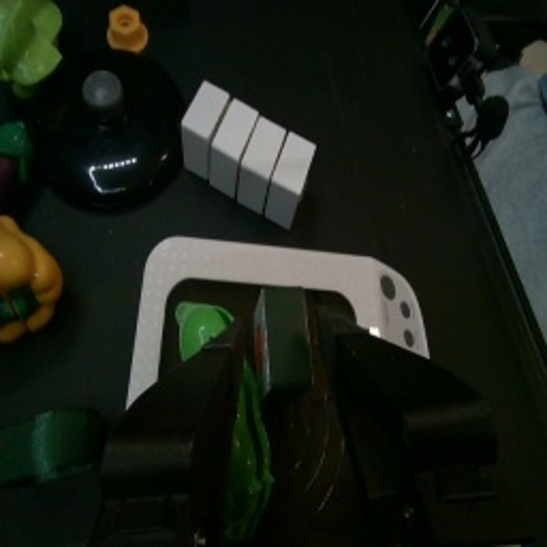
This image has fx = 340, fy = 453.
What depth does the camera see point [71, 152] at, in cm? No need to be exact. 21
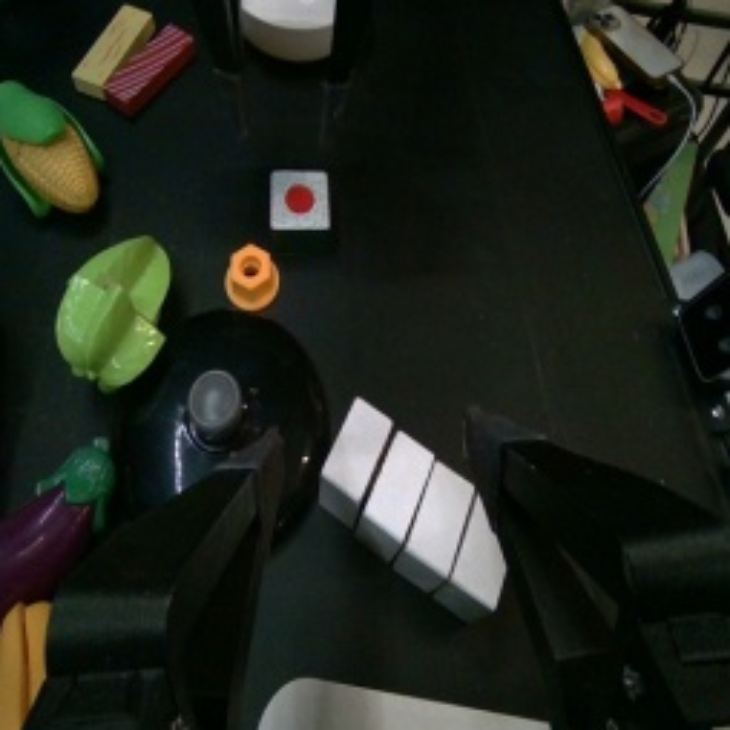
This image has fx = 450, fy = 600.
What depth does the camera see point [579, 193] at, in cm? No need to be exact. 33
